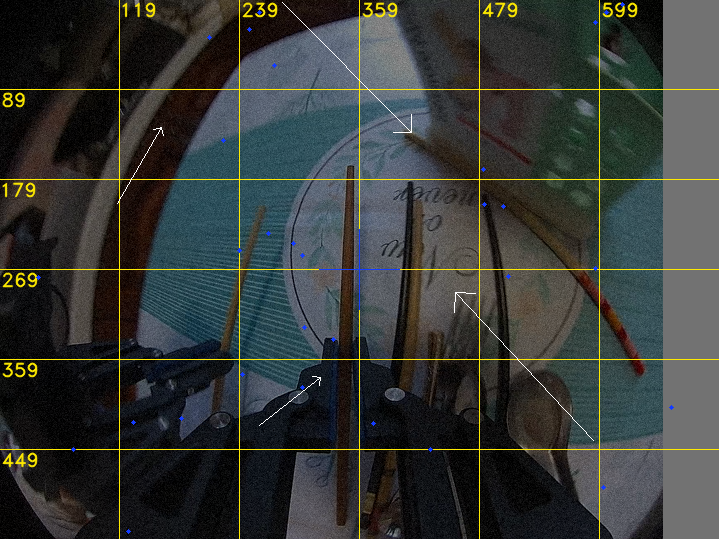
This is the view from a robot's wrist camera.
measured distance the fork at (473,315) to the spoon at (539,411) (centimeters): 6.8
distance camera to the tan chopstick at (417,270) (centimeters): 13.1
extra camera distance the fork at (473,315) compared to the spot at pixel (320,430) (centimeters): 4.7
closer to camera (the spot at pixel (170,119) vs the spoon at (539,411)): spoon at (539,411)
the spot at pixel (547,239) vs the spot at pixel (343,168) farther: spot at pixel (343,168)
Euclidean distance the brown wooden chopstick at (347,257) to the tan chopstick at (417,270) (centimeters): 3.8
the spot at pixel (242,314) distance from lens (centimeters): 17.8
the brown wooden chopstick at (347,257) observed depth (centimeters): 13.4
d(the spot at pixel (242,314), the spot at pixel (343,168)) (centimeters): 12.7
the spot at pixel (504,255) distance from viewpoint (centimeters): 11.4
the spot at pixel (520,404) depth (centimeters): 9.5
